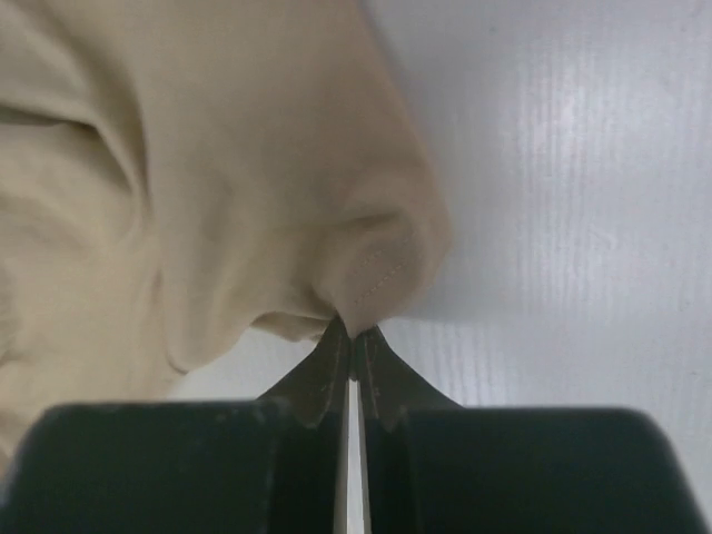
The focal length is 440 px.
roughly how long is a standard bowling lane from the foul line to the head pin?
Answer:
it's about 60 feet, or a bit over 18 metres.
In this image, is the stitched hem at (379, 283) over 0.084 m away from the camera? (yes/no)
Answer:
Yes.
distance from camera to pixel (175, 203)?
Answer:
About 0.144 m.
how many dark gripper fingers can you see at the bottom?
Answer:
there are two dark gripper fingers.
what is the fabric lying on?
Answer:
it's lying on a pale, whitish surface.
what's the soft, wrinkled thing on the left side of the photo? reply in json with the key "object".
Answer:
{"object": "cloth"}
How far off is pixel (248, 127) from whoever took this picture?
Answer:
About 0.129 m.
